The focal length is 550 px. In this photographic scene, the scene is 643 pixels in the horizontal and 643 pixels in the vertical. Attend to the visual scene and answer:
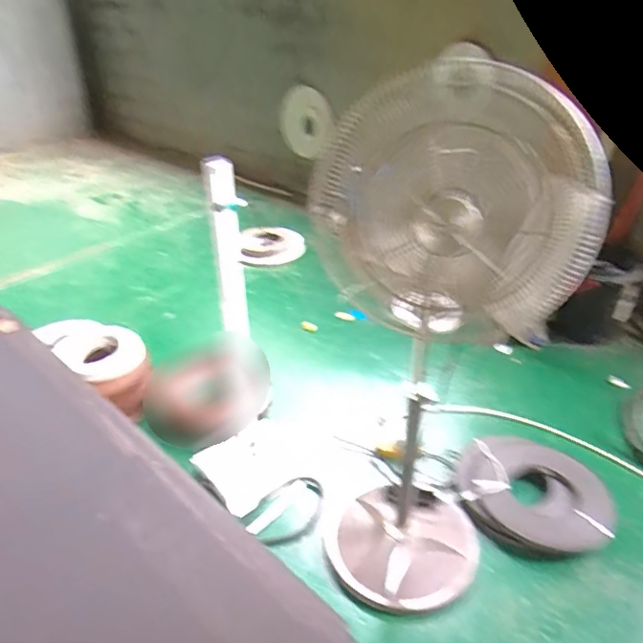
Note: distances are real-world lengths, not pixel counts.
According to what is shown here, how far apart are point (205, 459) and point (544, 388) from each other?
53.85 inches

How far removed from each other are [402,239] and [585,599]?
119.9 cm

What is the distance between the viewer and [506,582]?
1547 millimetres

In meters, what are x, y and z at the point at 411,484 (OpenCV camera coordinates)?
(0.268, 0.484, 1.625)

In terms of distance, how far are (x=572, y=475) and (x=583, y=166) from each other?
110.2 centimetres

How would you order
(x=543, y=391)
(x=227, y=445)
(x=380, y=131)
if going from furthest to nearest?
(x=543, y=391)
(x=227, y=445)
(x=380, y=131)

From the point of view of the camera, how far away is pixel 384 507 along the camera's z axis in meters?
1.589

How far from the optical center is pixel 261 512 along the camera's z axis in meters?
1.660

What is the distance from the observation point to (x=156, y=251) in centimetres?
283.3

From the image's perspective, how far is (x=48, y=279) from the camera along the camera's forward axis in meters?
2.374

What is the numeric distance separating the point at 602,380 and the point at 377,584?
4.134ft

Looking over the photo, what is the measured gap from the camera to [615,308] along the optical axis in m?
2.277

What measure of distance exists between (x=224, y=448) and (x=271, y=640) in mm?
1302

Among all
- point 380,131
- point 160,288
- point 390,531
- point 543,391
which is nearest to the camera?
point 380,131

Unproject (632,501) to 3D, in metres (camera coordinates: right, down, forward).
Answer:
(0.991, 0.574, 1.744)

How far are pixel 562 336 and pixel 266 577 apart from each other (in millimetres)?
2114

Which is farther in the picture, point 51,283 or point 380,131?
point 51,283

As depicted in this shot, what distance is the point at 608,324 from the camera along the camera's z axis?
89.40 inches

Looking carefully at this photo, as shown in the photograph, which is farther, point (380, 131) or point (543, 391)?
point (543, 391)

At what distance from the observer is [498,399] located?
2.221 metres

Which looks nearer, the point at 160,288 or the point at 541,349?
the point at 541,349

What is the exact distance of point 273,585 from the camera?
556 mm

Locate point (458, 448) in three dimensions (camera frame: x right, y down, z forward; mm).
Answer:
(485, 448, 1935)
